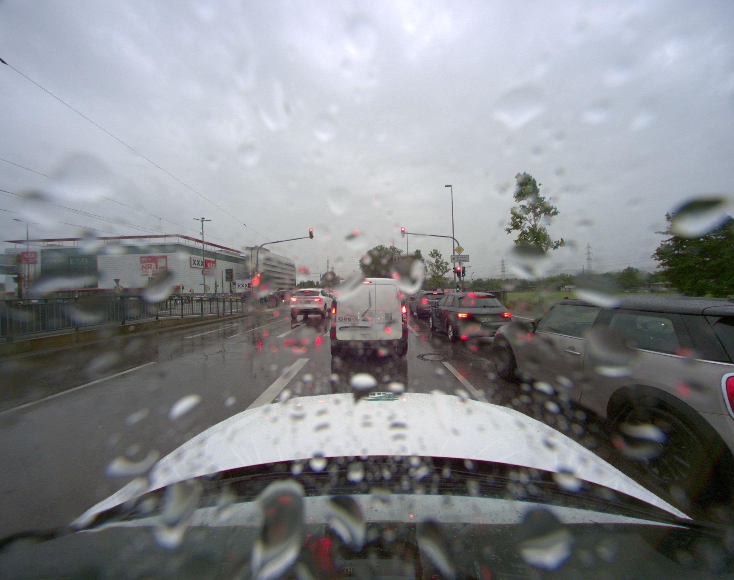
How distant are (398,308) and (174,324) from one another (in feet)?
34.6

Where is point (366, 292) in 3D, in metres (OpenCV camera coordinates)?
(-0.12, 0.09, 5.93)

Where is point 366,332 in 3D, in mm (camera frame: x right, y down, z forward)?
(-132, 921, 5772)

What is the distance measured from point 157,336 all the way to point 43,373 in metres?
3.15

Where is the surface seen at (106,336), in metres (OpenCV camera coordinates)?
(-8.25, 1.46, 8.52)

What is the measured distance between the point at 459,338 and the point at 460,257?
55.3 ft

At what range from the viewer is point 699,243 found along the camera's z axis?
29.2 m

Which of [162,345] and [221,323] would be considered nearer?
[162,345]

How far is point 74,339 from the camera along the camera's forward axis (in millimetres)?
7593

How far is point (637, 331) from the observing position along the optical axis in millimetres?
2896

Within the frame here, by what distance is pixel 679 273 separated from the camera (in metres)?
31.3

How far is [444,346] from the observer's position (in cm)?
744

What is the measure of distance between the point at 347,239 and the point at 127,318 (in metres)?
8.91

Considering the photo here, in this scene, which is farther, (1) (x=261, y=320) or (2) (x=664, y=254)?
(2) (x=664, y=254)

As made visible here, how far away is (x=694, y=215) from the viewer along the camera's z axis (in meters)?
28.6

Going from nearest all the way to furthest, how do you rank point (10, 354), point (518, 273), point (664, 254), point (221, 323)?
1. point (10, 354)
2. point (221, 323)
3. point (518, 273)
4. point (664, 254)

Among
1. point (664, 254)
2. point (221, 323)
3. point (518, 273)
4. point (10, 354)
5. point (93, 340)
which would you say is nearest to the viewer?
point (10, 354)

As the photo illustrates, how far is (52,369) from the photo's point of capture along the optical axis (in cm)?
702

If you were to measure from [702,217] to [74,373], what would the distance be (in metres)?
51.2

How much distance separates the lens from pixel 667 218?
3045 cm

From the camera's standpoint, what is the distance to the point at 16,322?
21.3 ft

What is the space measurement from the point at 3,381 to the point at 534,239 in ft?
69.3

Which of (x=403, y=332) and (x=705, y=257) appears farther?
(x=705, y=257)
